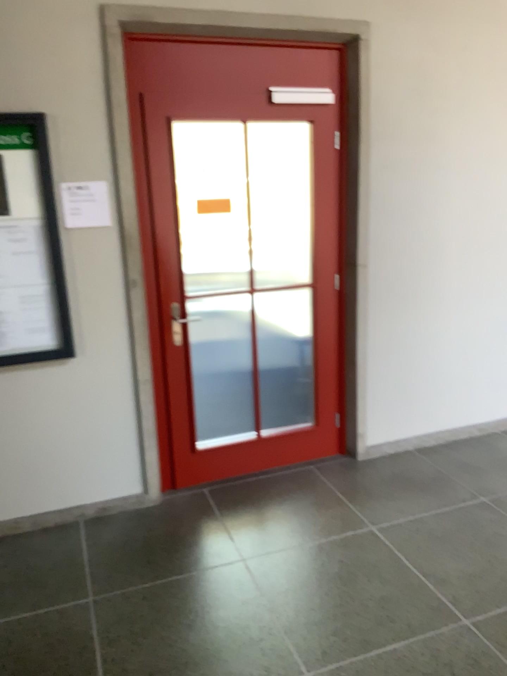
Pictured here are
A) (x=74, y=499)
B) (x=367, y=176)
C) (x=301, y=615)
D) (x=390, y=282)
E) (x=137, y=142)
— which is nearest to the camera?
(x=301, y=615)

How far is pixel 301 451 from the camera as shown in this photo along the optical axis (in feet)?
11.5

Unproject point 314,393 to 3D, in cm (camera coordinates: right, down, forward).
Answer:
(38, 39, 350)

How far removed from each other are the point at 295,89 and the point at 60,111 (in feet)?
3.94

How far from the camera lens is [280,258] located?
10.5 feet

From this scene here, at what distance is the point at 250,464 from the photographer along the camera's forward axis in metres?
3.38

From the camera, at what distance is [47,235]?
8.68ft

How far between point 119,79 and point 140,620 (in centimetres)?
238

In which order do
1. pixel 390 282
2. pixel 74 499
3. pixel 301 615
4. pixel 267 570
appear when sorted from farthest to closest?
pixel 390 282 → pixel 74 499 → pixel 267 570 → pixel 301 615

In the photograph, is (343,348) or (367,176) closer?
(367,176)

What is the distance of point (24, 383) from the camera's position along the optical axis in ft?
9.16

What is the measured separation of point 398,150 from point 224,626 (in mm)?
2584

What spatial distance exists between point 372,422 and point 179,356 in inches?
52.3

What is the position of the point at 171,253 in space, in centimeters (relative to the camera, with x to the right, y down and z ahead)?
(-42, -40, 293)

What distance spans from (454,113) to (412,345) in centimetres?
139

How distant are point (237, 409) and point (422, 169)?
1.77 meters

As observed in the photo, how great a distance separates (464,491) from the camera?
3.11 m

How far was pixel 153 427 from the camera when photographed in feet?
10.0

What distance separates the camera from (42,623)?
2.24 metres

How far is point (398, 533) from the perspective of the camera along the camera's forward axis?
8.98ft

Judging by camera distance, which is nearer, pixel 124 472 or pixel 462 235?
pixel 124 472

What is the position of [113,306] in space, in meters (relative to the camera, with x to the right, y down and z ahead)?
(-0.70, -0.12, 2.86)

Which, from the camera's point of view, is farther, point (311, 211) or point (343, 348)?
point (343, 348)
